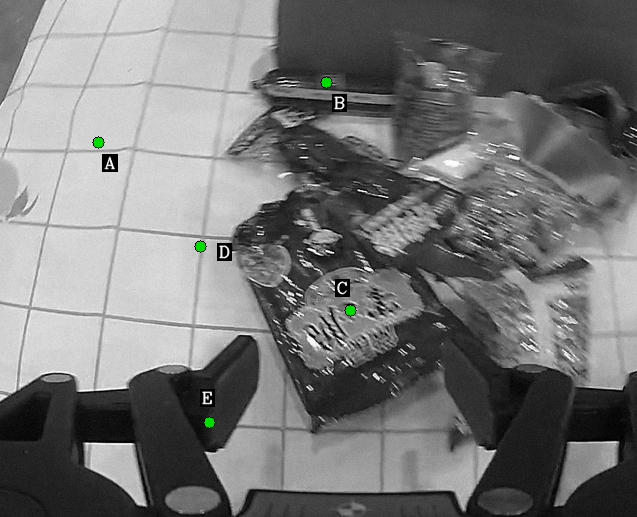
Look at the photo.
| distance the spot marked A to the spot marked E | 0.250 meters. |
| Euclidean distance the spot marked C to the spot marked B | 0.139 meters. |
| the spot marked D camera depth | 0.285 meters. |
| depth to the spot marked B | 0.302 meters. |
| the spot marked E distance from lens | 0.104 meters. |
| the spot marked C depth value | 0.247 meters. |
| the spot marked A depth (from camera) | 0.302 meters. |
